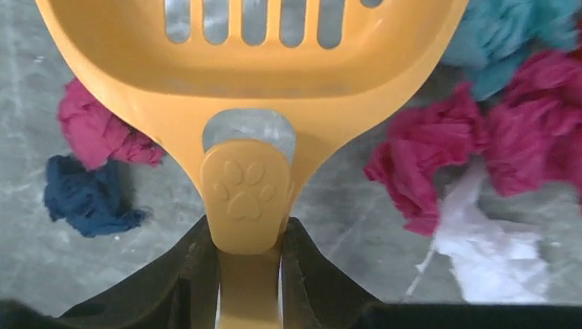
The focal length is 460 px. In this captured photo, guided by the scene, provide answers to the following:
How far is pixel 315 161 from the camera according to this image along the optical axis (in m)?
0.12

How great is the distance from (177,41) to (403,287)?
0.15m

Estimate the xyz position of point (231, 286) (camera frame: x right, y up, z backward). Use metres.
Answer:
(-0.016, -0.033, -0.121)

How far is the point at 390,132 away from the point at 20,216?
211mm

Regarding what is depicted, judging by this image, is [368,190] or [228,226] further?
[368,190]

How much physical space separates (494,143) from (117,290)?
0.13 meters

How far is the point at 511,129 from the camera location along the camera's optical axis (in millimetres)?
150

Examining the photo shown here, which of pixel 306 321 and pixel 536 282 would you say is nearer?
pixel 306 321

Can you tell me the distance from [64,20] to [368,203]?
0.14 metres

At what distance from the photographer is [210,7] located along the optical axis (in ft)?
0.60

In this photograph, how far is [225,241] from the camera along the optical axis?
0.12 m

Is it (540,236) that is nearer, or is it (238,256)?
(238,256)

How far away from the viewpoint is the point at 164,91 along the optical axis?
0.11m

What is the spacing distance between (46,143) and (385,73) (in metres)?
0.19

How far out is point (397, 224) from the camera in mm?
206

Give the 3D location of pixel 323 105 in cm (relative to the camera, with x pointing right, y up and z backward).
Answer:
(0.8, 1.5, -11.4)

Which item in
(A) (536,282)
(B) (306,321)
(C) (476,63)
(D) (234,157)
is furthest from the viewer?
(A) (536,282)

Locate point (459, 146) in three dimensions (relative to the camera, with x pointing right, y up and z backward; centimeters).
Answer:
(5.7, 0.6, -15.7)

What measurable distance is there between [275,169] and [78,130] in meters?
0.13

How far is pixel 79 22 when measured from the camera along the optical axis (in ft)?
0.35

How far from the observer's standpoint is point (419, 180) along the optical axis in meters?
0.16

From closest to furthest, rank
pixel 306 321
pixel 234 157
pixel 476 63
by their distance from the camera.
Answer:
pixel 306 321
pixel 234 157
pixel 476 63

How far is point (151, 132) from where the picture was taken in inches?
4.49
